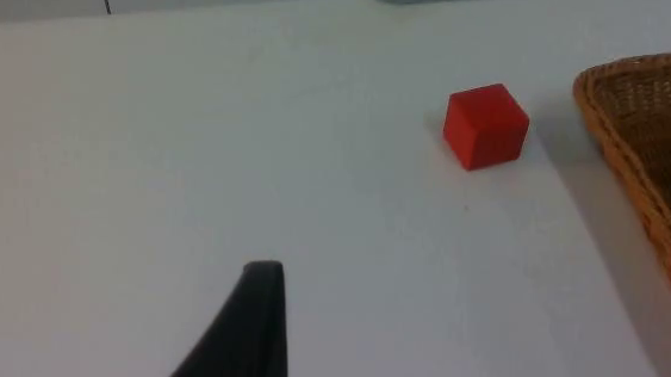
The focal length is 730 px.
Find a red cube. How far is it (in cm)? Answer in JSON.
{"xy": [486, 124], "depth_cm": 58.8}
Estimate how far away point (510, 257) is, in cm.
55.4
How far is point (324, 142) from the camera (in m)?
0.638
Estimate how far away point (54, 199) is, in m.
0.587
